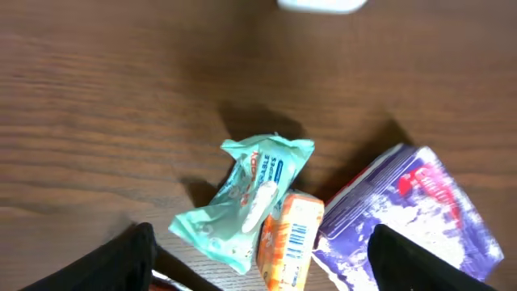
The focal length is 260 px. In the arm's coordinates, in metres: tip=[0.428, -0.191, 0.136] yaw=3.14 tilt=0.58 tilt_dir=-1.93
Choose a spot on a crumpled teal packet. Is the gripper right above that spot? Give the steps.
Crumpled teal packet: pixel (241, 201)
Going straight down, the gripper lands at: (226, 201)
Gap right in the image ≈ 0.010 m
Gap up in the image ≈ 0.001 m
Image right, in the arm's axes = (cos(yaw), sin(yaw)) = (cos(3.14), sin(3.14)) = (-1.000, 0.002)
Image up, in the arm's axes = (-sin(yaw), cos(yaw)) = (-0.002, -1.000)
Move = gap right × image right + gap up × image up = 0.010 × (-1.000, 0.002) + 0.001 × (-0.002, -1.000) = (-0.010, -0.001) m
Goal = tip + move = (0.428, -0.191) + (-0.010, -0.001) = (0.418, -0.192) m
Distance to move = √((-0.010)² + (-0.001)²) = 0.010 m
Lined up (within 0.02 m)? 0.010 < 0.02, so yes
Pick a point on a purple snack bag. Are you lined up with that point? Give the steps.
Purple snack bag: pixel (412, 214)
Going straight down, the gripper lands at: (226, 201)
Gap right in the image ≈ 0.133 m
Gap up in the image ≈ -0.008 m
Image right, in the arm's axes = (cos(yaw), sin(yaw)) = (cos(3.14), sin(3.14)) = (-1.000, 0.002)
Image up, in the arm's axes = (-sin(yaw), cos(yaw)) = (-0.002, -1.000)
Move = gap right × image right + gap up × image up = 0.133 × (-1.000, 0.002) + (-0.008) × (-0.002, -1.000) = (-0.133, 0.008) m
Goal = tip + move = (0.428, -0.191) + (-0.133, 0.008) = (0.295, -0.183) m
Distance to move = √((-0.133)² + 0.008²) = 0.133 m
Lined up (within 0.02 m)? 0.133 ≥ 0.02, so no
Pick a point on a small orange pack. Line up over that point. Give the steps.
Small orange pack: pixel (288, 238)
Going straight down, the gripper lands at: (226, 201)
Gap right in the image ≈ 0.041 m
Gap up in the image ≈ -0.023 m
Image right, in the arm's axes = (cos(yaw), sin(yaw)) = (cos(3.14), sin(3.14)) = (-1.000, 0.002)
Image up, in the arm's axes = (-sin(yaw), cos(yaw)) = (-0.002, -1.000)
Move = gap right × image right + gap up × image up = 0.041 × (-1.000, 0.002) + (-0.023) × (-0.002, -1.000) = (-0.041, 0.023) m
Goal = tip + move = (0.428, -0.191) + (-0.041, 0.023) = (0.387, -0.168) m
Distance to move = √((-0.041)² + 0.023²) = 0.047 m
Already lined up (within 0.02 m)? 0.047 ≥ 0.02, so no
